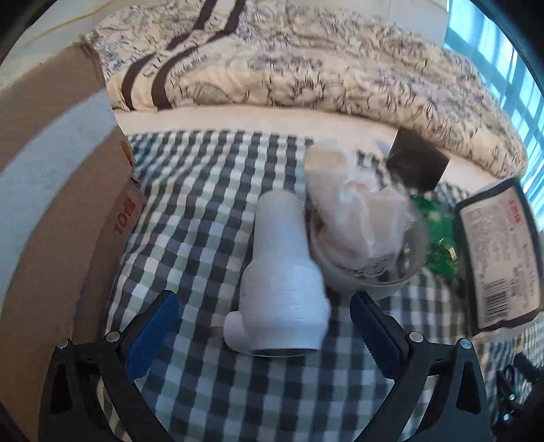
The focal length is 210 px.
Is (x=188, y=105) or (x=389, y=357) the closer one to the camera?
(x=389, y=357)

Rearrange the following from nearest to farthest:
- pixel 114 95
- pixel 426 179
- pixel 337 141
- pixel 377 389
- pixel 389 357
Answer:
pixel 389 357 → pixel 377 389 → pixel 426 179 → pixel 337 141 → pixel 114 95

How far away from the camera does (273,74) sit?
9.35 inches

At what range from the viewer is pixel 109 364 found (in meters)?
0.045

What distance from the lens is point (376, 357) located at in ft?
0.229

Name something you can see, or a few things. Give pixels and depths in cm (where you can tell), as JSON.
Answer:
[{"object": "cardboard box", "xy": [51, 211]}, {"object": "white bottle", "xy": [282, 286], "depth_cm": 8.7}, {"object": "green packet", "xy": [439, 235], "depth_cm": 12.7}, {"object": "checked cloth", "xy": [211, 211], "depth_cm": 15.4}, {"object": "tissue pack", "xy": [496, 255]}, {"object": "grey bowl", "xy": [408, 273]}]

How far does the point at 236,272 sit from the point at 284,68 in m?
0.291

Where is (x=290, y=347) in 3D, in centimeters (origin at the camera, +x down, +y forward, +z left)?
(4.5, 7.3, -1.0)

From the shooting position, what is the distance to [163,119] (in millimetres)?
269

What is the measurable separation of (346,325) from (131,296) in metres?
0.136

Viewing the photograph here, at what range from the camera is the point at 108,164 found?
0.325ft

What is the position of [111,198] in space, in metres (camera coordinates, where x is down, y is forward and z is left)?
(-0.022, 0.107, 0.098)

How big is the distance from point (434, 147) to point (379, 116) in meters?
0.136

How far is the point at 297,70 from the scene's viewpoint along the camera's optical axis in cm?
23.3

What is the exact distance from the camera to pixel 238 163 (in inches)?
7.26

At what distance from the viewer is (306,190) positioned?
170 mm

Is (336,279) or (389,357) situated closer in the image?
(389,357)

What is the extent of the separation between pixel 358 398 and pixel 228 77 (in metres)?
0.382
